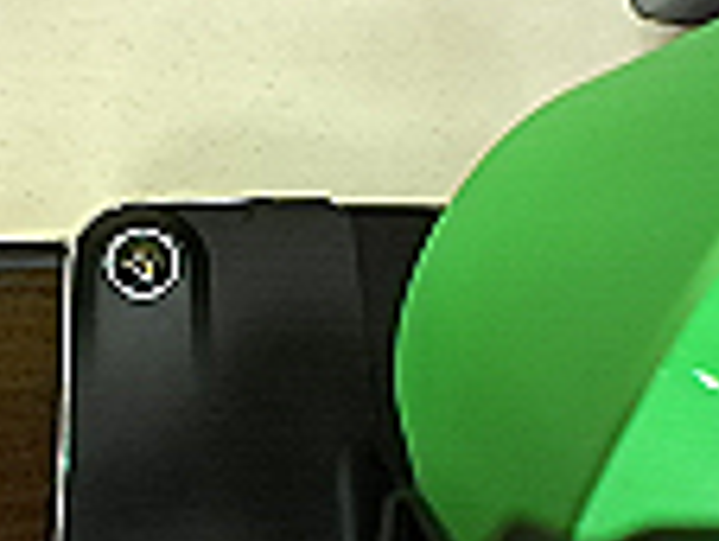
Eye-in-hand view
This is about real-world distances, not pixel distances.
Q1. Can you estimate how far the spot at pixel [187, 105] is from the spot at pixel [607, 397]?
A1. 75.6 cm

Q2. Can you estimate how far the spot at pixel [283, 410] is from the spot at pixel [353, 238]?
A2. 15.5 cm

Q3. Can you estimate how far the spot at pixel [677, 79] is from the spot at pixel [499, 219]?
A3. 4.0 cm

